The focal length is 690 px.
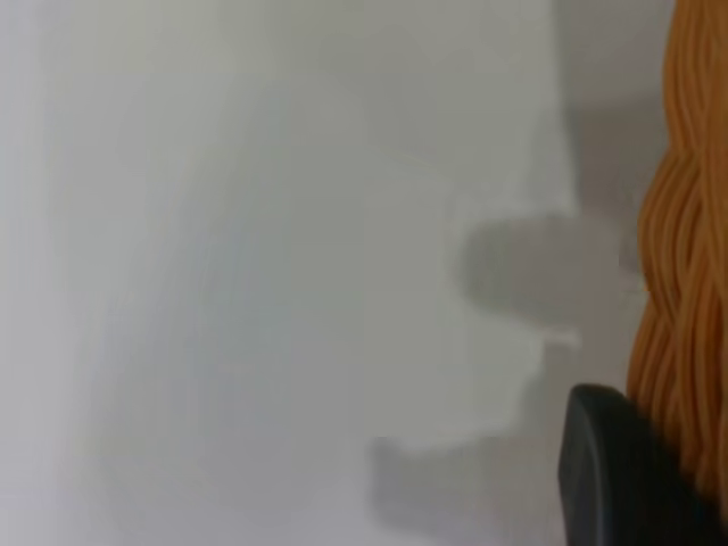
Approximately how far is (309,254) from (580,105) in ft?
0.309

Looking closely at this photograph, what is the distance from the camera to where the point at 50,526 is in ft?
0.814

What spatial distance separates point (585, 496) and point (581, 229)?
110 mm

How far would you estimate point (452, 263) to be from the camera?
0.214 meters

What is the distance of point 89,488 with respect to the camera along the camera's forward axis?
0.801 feet

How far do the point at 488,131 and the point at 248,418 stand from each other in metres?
0.121

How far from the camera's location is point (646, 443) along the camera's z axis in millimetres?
107

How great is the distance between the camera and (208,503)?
0.237 m

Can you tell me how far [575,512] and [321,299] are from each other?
0.122 metres

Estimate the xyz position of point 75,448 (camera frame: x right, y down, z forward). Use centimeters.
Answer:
(-10.5, 6.0, 25.0)

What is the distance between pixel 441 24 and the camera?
0.216m

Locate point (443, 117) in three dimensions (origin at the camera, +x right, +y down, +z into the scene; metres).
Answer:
(0.022, -0.051, 0.216)

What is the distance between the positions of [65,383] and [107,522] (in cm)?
5.1

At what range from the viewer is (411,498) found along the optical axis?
0.216m

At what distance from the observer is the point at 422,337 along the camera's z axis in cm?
21.5

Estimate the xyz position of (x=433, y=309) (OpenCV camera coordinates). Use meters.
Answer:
(0.019, 0.009, 0.213)

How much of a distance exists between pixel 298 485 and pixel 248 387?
0.118 ft

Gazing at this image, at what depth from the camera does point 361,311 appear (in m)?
0.219
